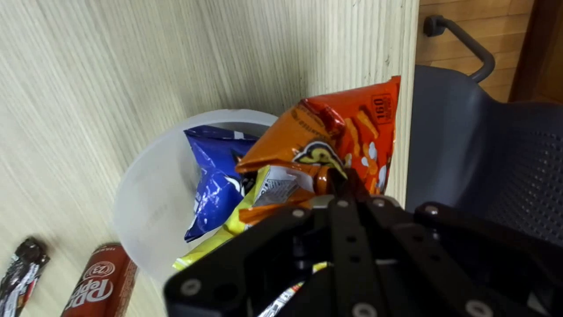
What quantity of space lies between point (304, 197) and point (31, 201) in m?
0.337

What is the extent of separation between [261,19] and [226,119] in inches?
4.02

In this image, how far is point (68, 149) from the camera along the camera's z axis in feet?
1.044

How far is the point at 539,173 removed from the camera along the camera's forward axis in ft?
1.556

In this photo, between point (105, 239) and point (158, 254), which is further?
point (105, 239)

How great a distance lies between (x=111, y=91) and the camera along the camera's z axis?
11.56 inches

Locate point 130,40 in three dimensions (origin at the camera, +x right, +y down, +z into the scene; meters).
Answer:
(-0.130, -0.100, 0.274)

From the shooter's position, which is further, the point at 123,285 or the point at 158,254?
the point at 123,285

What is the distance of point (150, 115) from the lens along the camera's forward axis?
309 mm

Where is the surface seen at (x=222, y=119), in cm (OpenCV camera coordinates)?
(-4.4, -2.8, 23.4)

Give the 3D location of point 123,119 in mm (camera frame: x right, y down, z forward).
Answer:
(-153, -37, 308)

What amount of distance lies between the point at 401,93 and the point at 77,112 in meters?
0.313

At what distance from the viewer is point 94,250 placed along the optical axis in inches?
15.22

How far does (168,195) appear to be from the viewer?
1.079 feet

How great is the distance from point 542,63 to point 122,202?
1262 mm

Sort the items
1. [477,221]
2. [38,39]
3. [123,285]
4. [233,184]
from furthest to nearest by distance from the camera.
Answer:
[123,285], [38,39], [233,184], [477,221]

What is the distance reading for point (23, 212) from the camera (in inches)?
13.76

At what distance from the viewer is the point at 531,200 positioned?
1.586 ft

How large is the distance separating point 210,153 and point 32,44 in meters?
0.181

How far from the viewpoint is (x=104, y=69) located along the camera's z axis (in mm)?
284

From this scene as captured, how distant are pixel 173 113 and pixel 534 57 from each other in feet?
3.979

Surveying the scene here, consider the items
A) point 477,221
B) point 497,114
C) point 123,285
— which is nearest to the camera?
point 477,221

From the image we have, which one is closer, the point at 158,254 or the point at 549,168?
the point at 158,254
